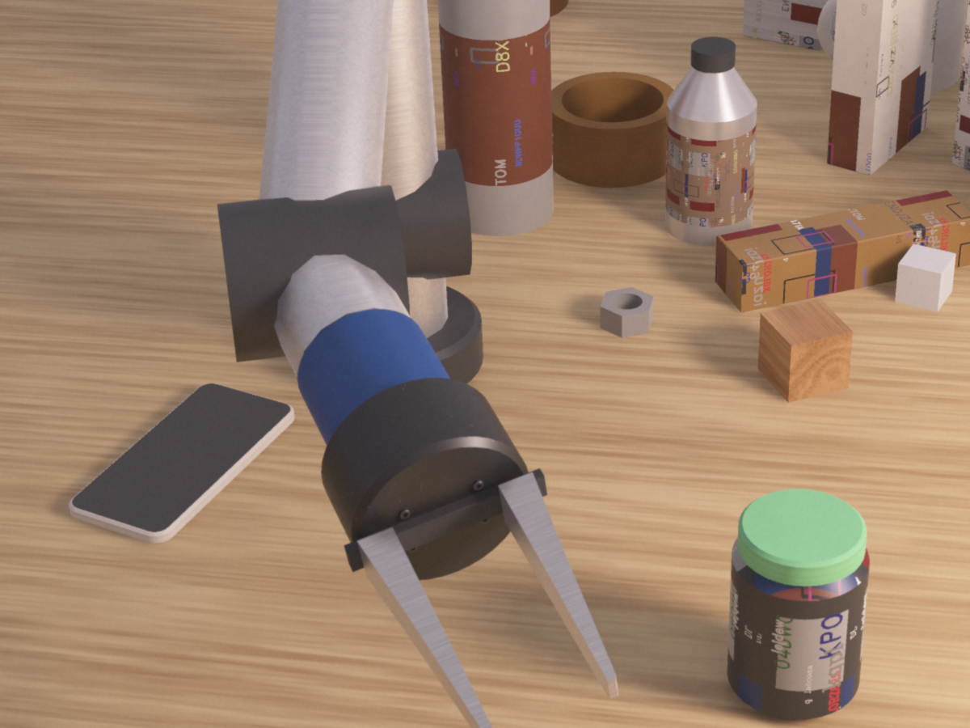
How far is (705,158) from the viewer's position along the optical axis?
137.2 centimetres

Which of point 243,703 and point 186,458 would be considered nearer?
point 243,703

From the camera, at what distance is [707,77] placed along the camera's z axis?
1357 mm

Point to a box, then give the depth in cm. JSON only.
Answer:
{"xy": [837, 250], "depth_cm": 133.1}

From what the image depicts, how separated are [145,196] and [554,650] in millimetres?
595

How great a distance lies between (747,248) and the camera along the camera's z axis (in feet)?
4.365

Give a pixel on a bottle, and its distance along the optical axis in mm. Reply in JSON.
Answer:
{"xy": [710, 147], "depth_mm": 1367}

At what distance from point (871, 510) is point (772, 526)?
192mm

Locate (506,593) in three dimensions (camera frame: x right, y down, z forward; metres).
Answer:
(0.012, 0.125, 1.100)

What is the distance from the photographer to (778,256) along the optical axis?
1.320 m

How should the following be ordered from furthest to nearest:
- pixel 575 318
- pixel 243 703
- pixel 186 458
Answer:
pixel 575 318, pixel 186 458, pixel 243 703

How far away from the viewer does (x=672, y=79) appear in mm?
1636

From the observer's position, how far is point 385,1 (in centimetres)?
104.1

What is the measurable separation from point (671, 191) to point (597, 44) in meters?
0.330

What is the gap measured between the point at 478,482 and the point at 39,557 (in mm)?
377

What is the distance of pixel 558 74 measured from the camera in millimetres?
1653

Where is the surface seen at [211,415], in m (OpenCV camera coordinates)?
(-0.168, 0.032, 1.241)

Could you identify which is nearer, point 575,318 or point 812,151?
point 575,318

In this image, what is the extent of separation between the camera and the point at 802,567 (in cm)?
95.2
